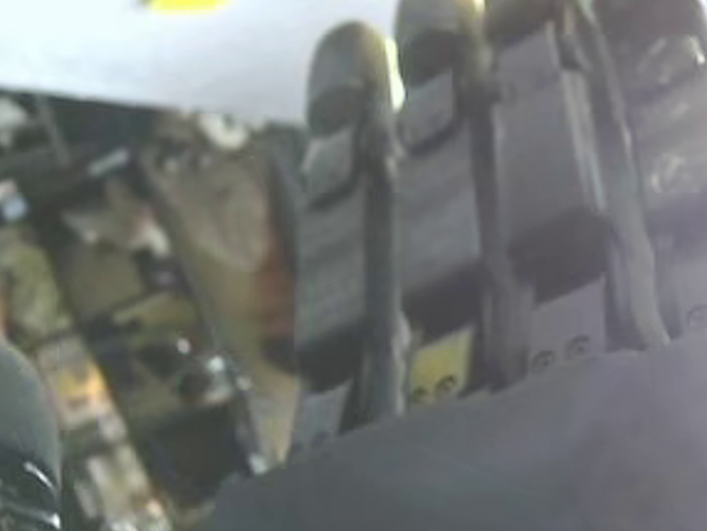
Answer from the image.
<question>What distance is the spot at 258,28 from the camera at? Reply in plain English.</question>
<answer>The spot at 258,28 has a depth from the camera of 49.2cm.</answer>
<question>So how far is the spot at 124,13 from the spot at 70,60? Reply in plain English.</question>
<answer>The vector from the spot at 124,13 to the spot at 70,60 has a length of 4.0cm.</answer>
<question>What's the depth of the spot at 198,8 in this frame? Reply in plain English.</question>
<answer>In this image, the depth of the spot at 198,8 is roughly 43.2cm.</answer>
<question>For this image, determine the depth of the spot at 110,38. Reply in plain English.</question>
<answer>The spot at 110,38 sits 42.0cm from the camera.</answer>
<question>What distance separates the spot at 70,60 from the camera? Reply in plain English.</question>
<answer>The spot at 70,60 sits 42.1cm from the camera.</answer>
